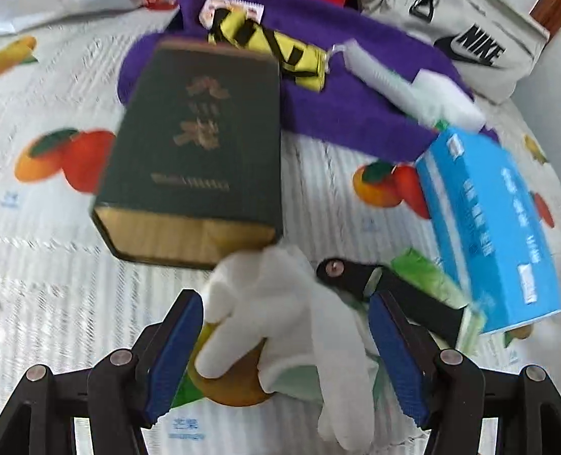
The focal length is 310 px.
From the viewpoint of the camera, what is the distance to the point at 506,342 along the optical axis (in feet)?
0.640

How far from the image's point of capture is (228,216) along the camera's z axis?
4.53 inches

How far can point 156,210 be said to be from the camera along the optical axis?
108mm

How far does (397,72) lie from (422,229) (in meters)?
0.209

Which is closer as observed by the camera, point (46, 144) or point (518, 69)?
point (46, 144)

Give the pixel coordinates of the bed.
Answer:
[12,294]

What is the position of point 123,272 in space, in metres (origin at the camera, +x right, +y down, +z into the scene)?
(-0.084, 0.025, 0.152)

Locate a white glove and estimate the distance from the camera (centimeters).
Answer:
(291, 320), 13.1 centimeters

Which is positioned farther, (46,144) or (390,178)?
(390,178)

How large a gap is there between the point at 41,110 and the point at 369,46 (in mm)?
361

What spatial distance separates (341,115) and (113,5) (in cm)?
27.4

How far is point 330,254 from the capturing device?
19.2 cm

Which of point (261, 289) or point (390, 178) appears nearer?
point (261, 289)

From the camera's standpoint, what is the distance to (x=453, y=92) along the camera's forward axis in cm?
27.0

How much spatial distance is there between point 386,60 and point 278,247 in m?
0.314

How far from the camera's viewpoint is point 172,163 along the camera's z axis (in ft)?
0.385

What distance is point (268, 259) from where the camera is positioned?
13.0 centimetres

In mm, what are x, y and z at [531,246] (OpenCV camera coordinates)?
(176, 16, 167)

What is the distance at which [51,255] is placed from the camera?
5.56 inches
